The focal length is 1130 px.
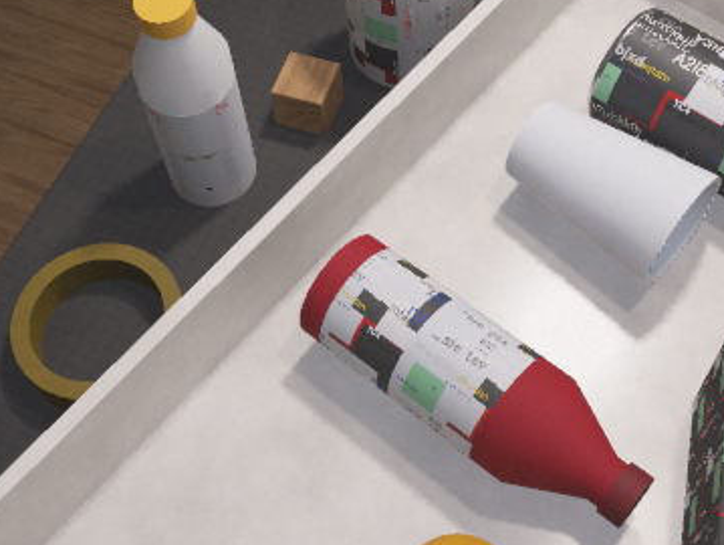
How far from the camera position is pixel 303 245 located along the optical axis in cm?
63.2

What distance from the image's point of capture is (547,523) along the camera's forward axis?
0.581m

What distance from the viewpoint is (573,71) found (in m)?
0.718

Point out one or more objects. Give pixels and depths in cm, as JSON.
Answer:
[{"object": "can", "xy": [702, 103], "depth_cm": 61.8}, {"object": "cup", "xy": [612, 186], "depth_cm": 60.3}, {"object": "bottle", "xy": [466, 378], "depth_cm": 55.5}]

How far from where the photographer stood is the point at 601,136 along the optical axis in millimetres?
617

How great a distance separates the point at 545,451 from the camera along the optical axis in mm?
543

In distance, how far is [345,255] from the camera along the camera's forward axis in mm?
590
